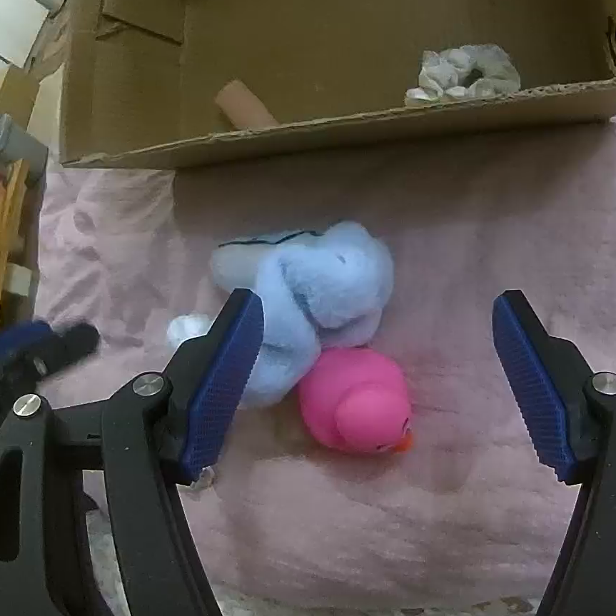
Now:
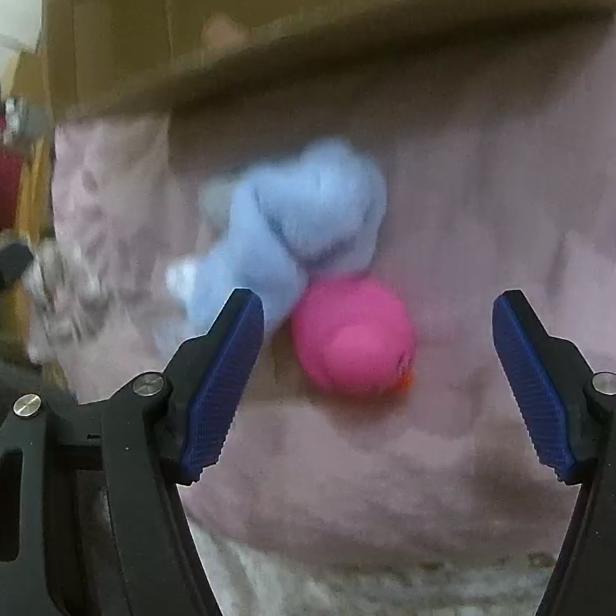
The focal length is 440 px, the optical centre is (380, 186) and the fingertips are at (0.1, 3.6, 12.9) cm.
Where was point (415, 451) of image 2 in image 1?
[411, 504]
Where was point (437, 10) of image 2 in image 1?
[451, 118]
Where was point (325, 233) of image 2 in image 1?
[347, 308]
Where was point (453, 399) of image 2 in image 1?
[448, 458]
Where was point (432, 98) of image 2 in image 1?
[440, 188]
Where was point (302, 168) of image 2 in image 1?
[327, 248]
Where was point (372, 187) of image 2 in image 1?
[385, 267]
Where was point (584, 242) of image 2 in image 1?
[569, 324]
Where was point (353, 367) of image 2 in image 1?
[359, 425]
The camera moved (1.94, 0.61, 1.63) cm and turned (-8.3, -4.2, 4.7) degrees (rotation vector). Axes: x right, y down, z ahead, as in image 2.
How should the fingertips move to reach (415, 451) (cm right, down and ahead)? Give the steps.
In image 1: (411, 504)
Lens distortion: too large to triangulate
Estimated depth ≈ 13.5 cm
Right of the camera ≈ 1.2 cm
Down from the camera ≈ 9.4 cm
Offset = (right, down, depth) − fingertips = (1.2, 9.4, 13.5) − (0.1, 3.6, 12.9) = (1.1, 5.8, 0.6) cm
Between the fingers? no
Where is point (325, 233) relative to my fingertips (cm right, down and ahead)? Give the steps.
In image 1: (347, 308)
Lens distortion: small
With the camera's turn undone = (347, 308) rotated by (8.3, 4.2, -4.7) degrees = (387, 242)
Shift in x = 387 − 325 = 62 px
Pixels from centre = 387 − 380 = 7 px
Depth = (focal length × move right − pixels from centre × move ahead) ÷ shift = (440 × 1.94 − 7 × 1.63) ÷ 62 = (853.6 − 11.41) ÷ 62 = 842.19 ÷ 62 = 13.6 cm
Right of the camera = (x − centre x) × depth ÷ focal length = (325 − 380) × 13.6 ÷ 440 = -1.7 cm
Down from the camera = (y − centre y) × depth ÷ focal length = (233 − 186) × 13.6 ÷ 440 = 1.5 cm
Offset = (right, down, depth) − fingertips = (-1.7, 1.5, 13.6) − (0.1, 3.6, 12.9) = (-1.8, -2.1, 0.7) cm
Between the fingers? no
